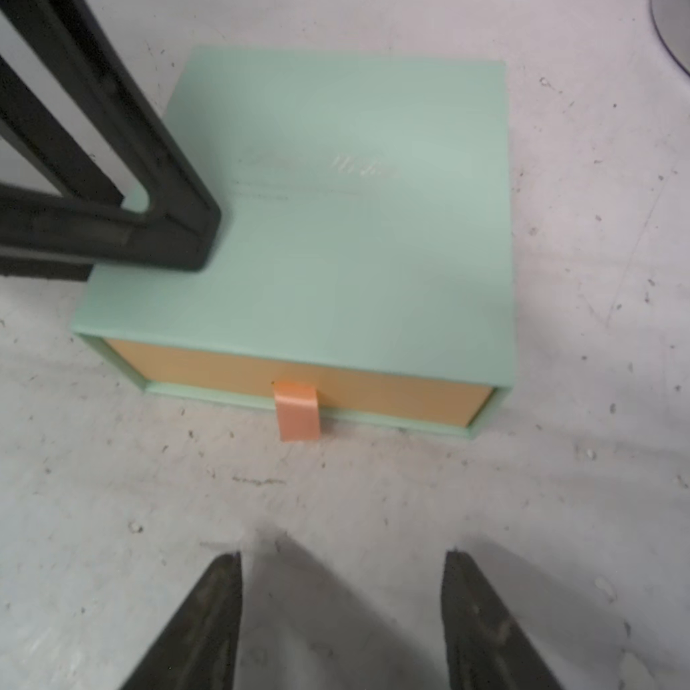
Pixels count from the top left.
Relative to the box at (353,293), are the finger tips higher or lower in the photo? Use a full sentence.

In the photo, the finger tips appear lower than the box at (353,293).

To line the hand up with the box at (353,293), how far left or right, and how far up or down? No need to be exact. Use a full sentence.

To center the box on the tool axis, the gripper moves 0 in right and 2 in up.

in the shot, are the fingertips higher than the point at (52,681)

Yes.

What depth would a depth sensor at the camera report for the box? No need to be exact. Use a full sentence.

The box has a depth from the camera of 4 in.

